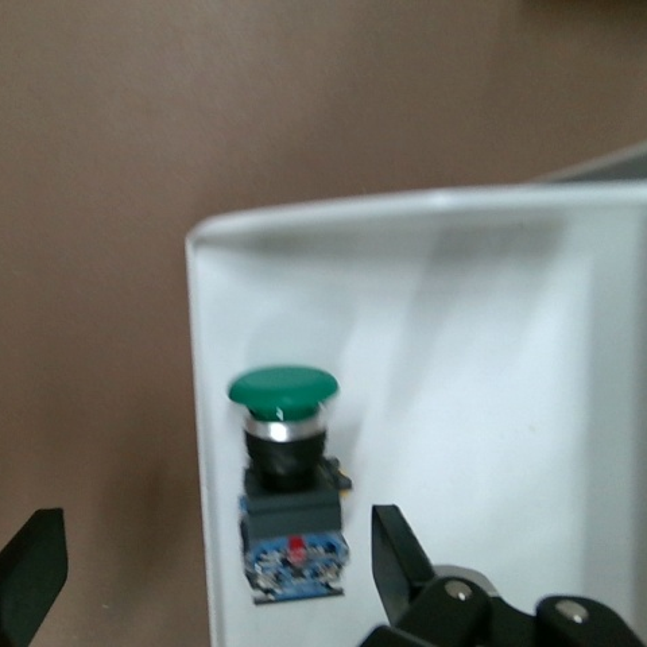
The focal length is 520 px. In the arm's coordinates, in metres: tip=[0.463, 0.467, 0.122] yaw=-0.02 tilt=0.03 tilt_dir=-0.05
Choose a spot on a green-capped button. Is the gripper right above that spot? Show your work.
Green-capped button: at (283, 394)
Going straight down, the gripper lands at: (223, 413)
Offset right in the picture ~ 0.028 m
Offset up in the picture ~ 0.023 m
Picture right, in the arm's axes = (cos(yaw), sin(yaw)) = (cos(-0.02), sin(-0.02)) = (1.000, -0.020)
Picture up, in the arm's axes = (-sin(yaw), cos(yaw)) = (0.020, 1.000)
Move = offset right * picture right + offset up * picture up = 0.028 * (1.000, -0.020) + 0.023 * (0.020, 1.000) = (0.028, 0.022) m
Target = tip + move = (0.463, 0.467) + (0.028, 0.022) = (0.491, 0.489) m
Length of the move = sqrt(0.028**2 + 0.022**2) = 0.036 m
Lined up (within 0.02 m)? 0.036 >= 0.02, so no
